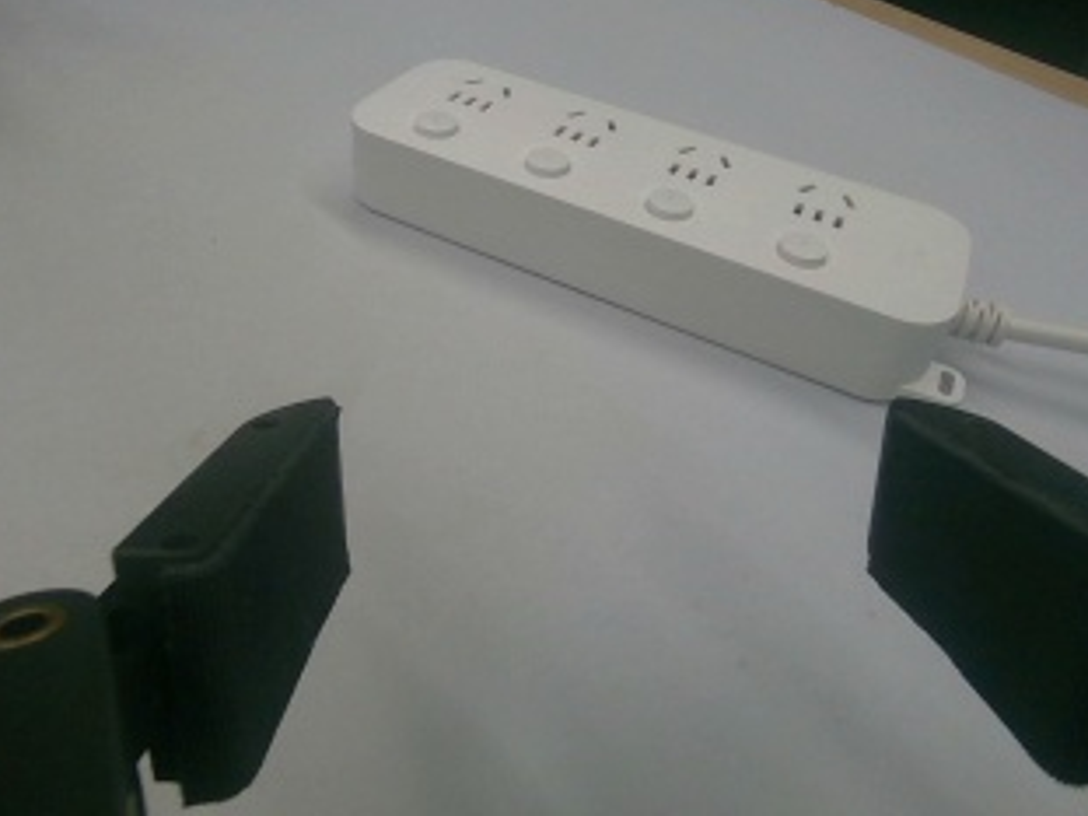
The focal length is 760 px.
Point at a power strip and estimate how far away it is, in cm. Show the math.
Location: (774, 257)
Edges: (354, 121), (952, 321)
Size in pixels = sqrt((952 - 354)**2 + (321 - 121)**2) = 631 px
Real size ~ 19.3 cm
Distance = focal length * real size / size in pixels = 760 * 19.3 / 631 = 23.2 cm
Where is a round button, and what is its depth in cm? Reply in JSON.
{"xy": [666, 204], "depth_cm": 23.2}
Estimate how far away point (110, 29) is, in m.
0.357
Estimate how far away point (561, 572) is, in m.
0.181
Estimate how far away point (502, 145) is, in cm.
25.1
